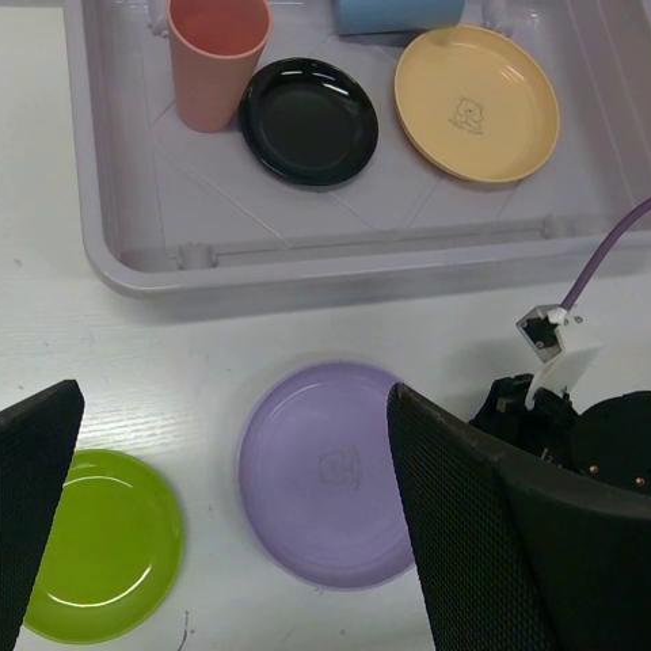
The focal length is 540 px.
Is the lavender plate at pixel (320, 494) beyond where the jaws end up after a 20 centimeters advance along their pointing direction?
Options: Yes | No
=> No
How far in front of the end effector tip, along its axis, is the salmon-pink cup?
Options: 150.5 centimeters | 43.6 centimeters | 81.0 centimeters
=> 43.6 centimeters
Left/right offset of the lavender plate with respect to the end effector?
Options: left by 6.8 centimeters | right by 6.8 centimeters
=> right by 6.8 centimeters
Is the salmon-pink cup to the gripper's left or to its right?
Options: right | left
=> left
